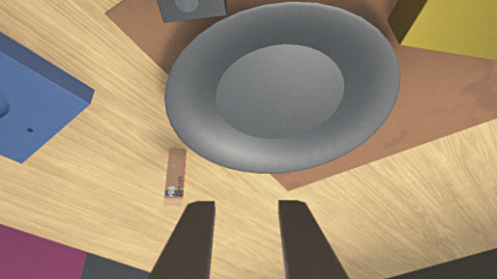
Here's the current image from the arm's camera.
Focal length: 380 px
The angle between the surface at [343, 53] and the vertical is 68 degrees.
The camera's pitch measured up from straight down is 50 degrees.
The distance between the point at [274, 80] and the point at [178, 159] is 13 cm.
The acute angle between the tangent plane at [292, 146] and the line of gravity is 68 degrees.
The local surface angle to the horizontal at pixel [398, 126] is 0 degrees.
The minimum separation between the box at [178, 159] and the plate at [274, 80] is 2 cm.
